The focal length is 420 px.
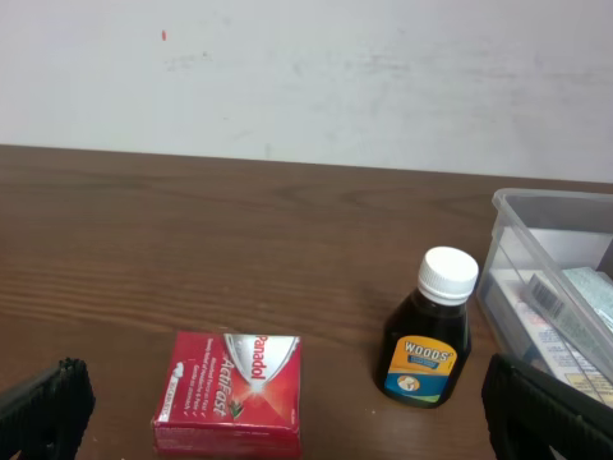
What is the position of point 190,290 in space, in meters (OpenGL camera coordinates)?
(-0.105, -0.055, -0.368)

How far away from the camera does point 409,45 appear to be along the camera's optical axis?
1.763 ft

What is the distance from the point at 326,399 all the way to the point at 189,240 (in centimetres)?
22.7

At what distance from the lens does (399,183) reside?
1.920 feet

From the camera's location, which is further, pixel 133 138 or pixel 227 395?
pixel 133 138

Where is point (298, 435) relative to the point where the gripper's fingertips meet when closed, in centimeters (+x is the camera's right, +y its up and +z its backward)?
(0.3, -8.4, -14.2)

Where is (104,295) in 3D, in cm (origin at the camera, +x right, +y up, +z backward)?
(-17.9, -5.8, -35.3)

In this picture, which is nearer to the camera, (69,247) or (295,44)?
(69,247)

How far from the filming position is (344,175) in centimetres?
59.4

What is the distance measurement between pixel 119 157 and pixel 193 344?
0.423 metres

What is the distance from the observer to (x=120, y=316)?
33.4cm

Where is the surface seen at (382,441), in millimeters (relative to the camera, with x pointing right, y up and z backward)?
(47, -133, -263)

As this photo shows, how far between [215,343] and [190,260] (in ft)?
0.482

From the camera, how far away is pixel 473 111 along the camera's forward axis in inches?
22.88

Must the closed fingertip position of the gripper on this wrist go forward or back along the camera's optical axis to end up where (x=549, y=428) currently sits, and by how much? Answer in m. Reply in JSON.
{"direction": "back", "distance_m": 0.027}

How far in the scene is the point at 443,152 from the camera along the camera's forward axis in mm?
613

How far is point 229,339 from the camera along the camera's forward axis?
28.0 centimetres

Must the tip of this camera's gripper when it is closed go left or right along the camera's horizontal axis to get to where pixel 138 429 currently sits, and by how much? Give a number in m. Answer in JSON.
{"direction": "left", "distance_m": 0.099}

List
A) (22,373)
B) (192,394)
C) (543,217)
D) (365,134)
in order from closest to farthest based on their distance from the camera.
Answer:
(192,394)
(22,373)
(543,217)
(365,134)

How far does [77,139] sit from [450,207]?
54.9cm

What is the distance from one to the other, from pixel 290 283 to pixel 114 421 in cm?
18.5

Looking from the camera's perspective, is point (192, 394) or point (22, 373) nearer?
point (192, 394)

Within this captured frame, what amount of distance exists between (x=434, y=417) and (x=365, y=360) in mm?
60

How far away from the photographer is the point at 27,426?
6.9 cm

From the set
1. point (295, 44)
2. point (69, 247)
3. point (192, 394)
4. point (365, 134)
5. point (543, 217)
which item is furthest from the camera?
point (365, 134)

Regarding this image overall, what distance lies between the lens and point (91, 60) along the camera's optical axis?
1.806 feet

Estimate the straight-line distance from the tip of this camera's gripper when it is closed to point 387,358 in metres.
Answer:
0.198
